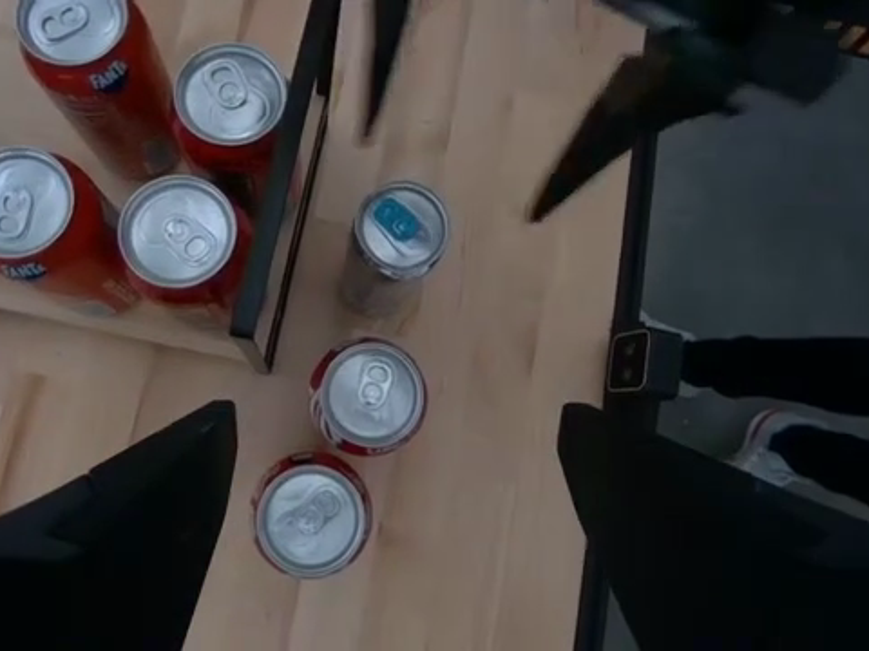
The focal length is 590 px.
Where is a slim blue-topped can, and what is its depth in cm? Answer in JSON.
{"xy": [395, 245], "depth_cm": 31.6}
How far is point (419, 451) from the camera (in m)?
0.426
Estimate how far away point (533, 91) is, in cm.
48.1
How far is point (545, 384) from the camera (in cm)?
44.0
